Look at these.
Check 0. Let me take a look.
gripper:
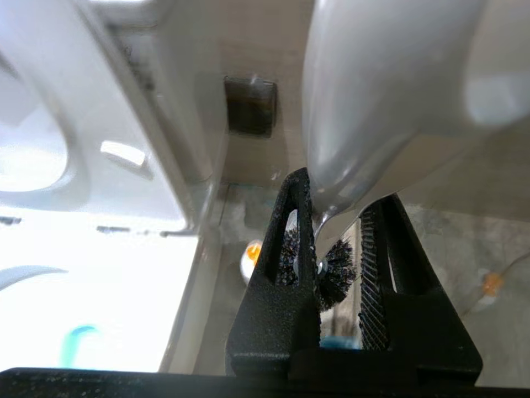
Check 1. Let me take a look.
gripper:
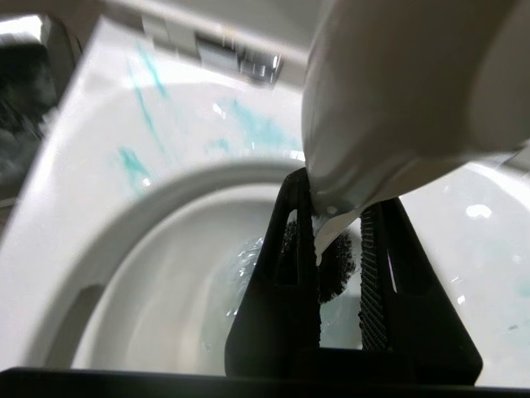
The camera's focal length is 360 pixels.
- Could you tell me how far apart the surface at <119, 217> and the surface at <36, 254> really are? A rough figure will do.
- 6cm
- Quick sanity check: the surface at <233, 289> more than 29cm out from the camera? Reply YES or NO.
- YES
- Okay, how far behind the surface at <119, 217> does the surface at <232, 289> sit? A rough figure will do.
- 14cm
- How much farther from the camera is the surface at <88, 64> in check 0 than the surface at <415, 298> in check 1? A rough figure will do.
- 23cm
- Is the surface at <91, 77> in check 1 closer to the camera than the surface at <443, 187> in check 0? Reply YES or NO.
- YES
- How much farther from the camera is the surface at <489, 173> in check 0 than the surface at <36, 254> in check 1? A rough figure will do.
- 54cm
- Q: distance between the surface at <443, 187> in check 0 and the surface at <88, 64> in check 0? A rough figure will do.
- 83cm
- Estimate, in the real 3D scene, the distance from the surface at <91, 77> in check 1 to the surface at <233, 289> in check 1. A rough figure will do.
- 25cm
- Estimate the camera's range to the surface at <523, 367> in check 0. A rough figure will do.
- 77cm
